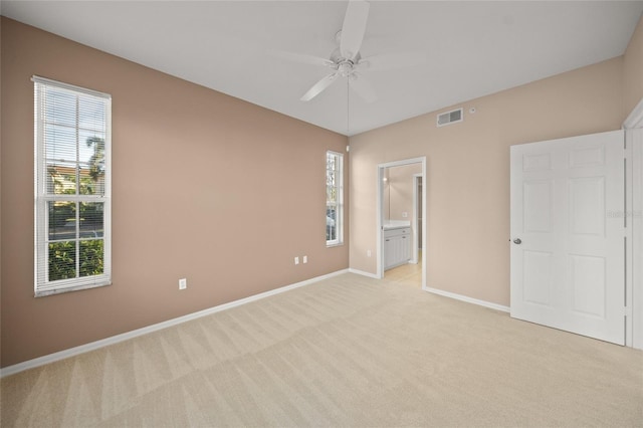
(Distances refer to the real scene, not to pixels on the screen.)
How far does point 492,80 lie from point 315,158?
2766mm

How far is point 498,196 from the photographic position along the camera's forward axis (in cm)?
335

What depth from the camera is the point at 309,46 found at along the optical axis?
2389 millimetres

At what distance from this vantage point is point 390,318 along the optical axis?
122 inches

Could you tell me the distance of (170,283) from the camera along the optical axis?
2.95 metres

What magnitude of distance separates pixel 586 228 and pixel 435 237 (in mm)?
1682

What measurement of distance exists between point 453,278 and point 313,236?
2360 millimetres

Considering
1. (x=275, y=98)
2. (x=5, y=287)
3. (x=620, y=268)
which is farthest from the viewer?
(x=275, y=98)

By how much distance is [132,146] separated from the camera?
266 centimetres

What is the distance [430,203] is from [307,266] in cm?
234

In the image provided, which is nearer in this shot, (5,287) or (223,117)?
(5,287)

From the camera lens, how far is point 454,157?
3.77 meters

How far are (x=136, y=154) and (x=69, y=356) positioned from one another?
2.01 m

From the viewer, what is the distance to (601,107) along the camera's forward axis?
266 cm

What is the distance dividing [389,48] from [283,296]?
11.3 ft

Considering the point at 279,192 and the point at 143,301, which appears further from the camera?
the point at 279,192

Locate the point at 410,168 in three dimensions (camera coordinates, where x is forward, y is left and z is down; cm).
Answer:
(638, -225, -116)

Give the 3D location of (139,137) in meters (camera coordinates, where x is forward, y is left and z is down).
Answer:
(2.71, 1.96, -0.83)

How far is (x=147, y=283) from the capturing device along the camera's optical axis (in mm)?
2777

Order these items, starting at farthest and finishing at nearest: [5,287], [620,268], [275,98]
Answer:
[275,98] → [620,268] → [5,287]

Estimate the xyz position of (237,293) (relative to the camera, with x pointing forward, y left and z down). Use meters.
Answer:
(3.55, 1.18, 1.13)

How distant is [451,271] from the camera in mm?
3818

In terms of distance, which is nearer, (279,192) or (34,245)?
(34,245)
